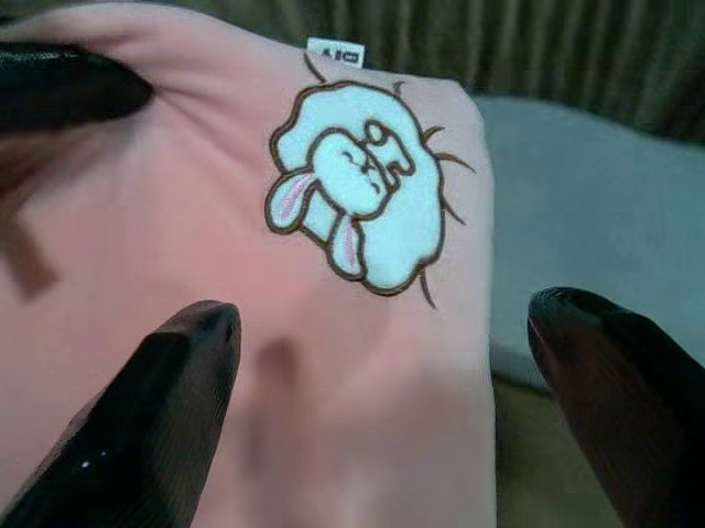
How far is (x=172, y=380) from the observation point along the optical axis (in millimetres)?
69

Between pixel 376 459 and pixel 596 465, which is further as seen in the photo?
pixel 376 459

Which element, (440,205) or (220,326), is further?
(440,205)

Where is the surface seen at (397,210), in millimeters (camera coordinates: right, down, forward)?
(19, -21, 185)

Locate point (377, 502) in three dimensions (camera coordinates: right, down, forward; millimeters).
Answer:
(9, 80, 147)

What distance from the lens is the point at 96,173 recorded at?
0.516ft

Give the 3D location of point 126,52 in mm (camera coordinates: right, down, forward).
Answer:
(-78, -73, 154)

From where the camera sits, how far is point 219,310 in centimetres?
9.8

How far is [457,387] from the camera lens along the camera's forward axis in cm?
16.2

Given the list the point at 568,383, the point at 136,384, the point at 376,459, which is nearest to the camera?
the point at 136,384

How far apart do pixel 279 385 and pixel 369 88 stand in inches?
5.02

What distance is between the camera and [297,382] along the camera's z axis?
0.525 feet

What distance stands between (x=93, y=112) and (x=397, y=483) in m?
0.163

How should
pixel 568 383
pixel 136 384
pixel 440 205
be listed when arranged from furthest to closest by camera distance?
pixel 440 205
pixel 568 383
pixel 136 384

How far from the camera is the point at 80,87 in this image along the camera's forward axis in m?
0.144

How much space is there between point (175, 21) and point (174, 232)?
0.248 ft

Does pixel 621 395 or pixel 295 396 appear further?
pixel 295 396

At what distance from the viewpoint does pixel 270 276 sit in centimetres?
16.2

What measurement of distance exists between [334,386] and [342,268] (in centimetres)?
4.4

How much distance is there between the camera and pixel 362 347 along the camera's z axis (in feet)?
0.547

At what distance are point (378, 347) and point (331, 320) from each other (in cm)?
2.0

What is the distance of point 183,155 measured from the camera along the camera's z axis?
0.165 metres

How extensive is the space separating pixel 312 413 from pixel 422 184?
4.08 inches
